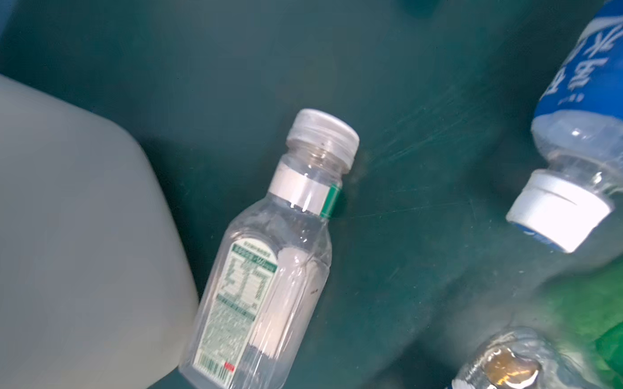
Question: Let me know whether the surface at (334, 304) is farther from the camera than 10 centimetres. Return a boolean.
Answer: true

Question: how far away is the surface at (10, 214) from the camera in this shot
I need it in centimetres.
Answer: 13.7 centimetres

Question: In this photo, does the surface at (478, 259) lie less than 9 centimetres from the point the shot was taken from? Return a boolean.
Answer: false

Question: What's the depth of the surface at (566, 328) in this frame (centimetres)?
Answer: 15.4 centimetres

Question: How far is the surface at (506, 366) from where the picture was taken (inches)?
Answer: 5.1 inches

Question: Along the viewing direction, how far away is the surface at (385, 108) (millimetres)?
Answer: 199 millimetres

